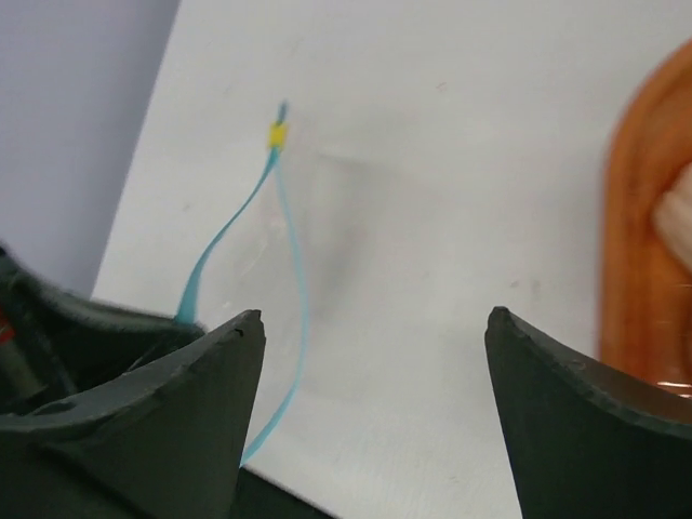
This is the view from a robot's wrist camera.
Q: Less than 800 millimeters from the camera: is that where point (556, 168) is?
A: yes
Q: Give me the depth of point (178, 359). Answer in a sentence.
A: Point (178, 359) lies at roughly 104 millimeters from the camera.
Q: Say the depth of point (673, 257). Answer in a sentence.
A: Along the camera's viewing axis, point (673, 257) is 276 millimeters out.
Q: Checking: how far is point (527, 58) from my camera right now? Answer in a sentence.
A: From the lens, point (527, 58) is about 400 millimeters away.
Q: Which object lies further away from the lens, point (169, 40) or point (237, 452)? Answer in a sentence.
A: Checking point (169, 40) against point (237, 452), the farther from the camera turns out to be point (169, 40).
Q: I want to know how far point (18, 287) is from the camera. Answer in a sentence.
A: The scene depth at point (18, 287) is 194 millimeters.
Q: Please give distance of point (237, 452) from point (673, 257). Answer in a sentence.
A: Measured in 3D, the distance from point (237, 452) to point (673, 257) is 282 millimeters.
